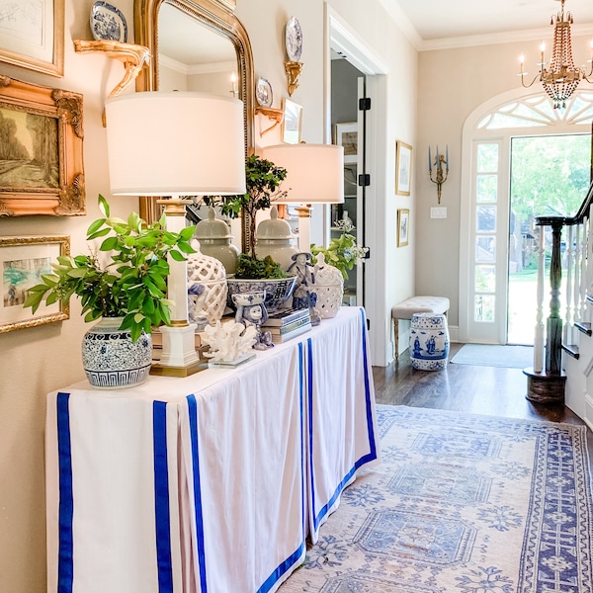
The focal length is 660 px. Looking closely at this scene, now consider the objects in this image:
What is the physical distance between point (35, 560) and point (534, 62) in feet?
19.4

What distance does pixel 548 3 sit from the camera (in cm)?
517

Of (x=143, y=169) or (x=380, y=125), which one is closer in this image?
(x=143, y=169)

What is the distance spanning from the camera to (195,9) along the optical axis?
7.85 feet

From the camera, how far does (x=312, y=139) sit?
147 inches

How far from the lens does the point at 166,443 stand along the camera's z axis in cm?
157

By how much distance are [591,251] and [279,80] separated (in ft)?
7.04

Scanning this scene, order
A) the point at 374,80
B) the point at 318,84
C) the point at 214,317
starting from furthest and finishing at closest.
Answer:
the point at 374,80 > the point at 318,84 > the point at 214,317

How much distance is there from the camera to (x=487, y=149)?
20.7 feet

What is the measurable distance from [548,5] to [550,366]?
291 cm

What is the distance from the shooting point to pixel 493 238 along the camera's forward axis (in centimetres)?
639

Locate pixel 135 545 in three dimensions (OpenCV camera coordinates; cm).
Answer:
(-40, 61, 162)

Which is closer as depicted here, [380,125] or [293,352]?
[293,352]

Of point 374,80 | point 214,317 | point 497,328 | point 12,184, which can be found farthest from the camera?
point 497,328

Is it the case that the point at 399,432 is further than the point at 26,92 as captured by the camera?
Yes

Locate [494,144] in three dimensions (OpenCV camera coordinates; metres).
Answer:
(1.89, -1.45, 6.29)

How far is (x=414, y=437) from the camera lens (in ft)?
12.2

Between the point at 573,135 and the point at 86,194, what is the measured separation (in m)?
5.43

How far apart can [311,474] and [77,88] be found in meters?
1.53

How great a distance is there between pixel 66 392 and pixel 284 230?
4.22 feet

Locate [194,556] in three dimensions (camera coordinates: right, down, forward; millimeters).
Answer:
(-248, 631, 1595)

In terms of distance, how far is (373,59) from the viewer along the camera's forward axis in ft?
16.2

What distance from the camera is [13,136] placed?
62.0 inches
